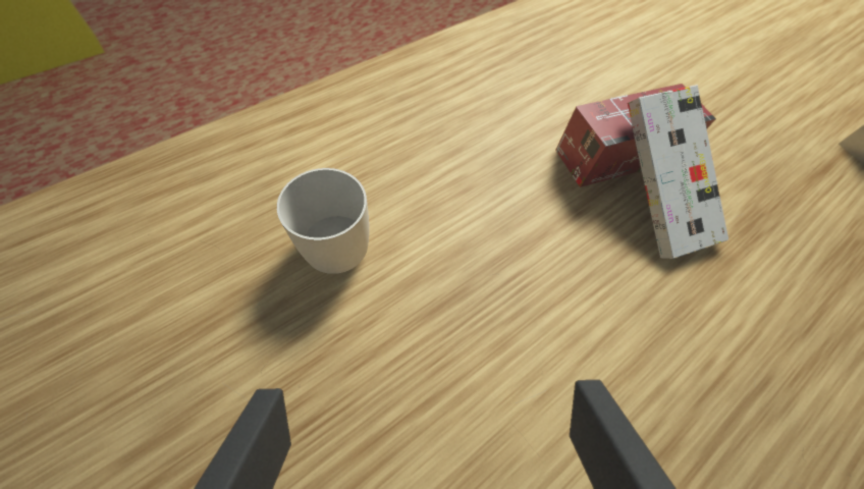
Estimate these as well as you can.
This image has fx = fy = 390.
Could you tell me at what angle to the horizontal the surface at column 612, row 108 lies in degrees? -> 0°
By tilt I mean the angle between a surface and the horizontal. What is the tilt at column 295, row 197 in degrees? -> 89°
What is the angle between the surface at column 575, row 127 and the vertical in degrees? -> 0°
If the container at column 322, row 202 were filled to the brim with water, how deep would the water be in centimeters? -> 4.3 centimeters
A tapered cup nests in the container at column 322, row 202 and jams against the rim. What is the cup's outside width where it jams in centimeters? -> 4.5 centimeters
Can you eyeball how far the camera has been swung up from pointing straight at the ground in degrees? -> 30°
